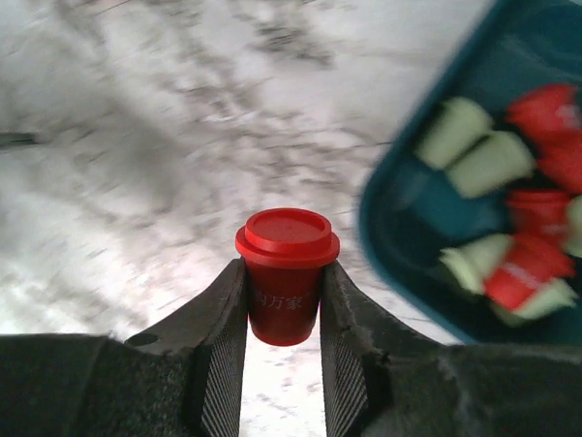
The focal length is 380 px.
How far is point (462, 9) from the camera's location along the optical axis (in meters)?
0.276

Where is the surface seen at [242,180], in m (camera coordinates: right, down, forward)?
(-0.039, -0.031, 0.310)

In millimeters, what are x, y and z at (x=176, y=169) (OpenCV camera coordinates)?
(-96, -42, 321)

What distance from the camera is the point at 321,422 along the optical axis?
0.299 metres

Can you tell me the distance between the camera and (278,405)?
30.6 centimetres

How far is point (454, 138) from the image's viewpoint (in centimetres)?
24.8

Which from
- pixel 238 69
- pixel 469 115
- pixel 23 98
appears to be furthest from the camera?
pixel 23 98

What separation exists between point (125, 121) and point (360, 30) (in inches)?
8.27

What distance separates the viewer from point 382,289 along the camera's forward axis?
0.947ft

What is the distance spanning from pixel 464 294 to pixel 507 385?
0.242m

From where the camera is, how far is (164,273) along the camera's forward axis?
1.064 ft

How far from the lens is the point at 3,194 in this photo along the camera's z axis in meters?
0.356

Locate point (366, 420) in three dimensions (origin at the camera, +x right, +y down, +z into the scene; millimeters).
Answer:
(12, 32, 60)

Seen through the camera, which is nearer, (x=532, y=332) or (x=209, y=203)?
(x=532, y=332)

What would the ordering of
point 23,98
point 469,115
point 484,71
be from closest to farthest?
point 469,115 → point 484,71 → point 23,98

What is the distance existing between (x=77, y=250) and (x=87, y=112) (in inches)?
4.87

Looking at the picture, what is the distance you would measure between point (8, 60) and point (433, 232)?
0.408m

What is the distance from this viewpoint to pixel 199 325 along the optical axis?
0.082 m

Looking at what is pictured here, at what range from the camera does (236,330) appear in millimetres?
92

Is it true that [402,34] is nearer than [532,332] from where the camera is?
No

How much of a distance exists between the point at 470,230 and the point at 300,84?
6.62 inches

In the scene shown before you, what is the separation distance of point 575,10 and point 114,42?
13.96 inches

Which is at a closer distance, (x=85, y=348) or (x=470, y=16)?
(x=85, y=348)
